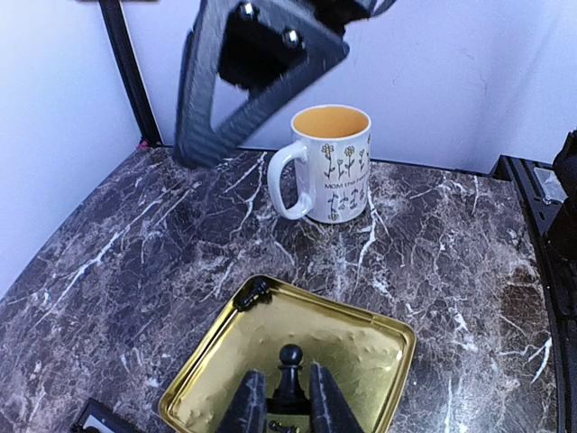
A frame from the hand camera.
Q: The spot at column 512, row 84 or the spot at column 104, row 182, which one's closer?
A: The spot at column 512, row 84
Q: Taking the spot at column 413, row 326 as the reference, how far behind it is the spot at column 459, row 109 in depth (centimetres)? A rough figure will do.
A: Roughly 16 cm
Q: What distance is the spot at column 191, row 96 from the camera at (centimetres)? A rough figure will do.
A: Roughly 11 cm
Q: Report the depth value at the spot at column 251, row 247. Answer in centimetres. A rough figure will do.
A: Roughly 36 cm
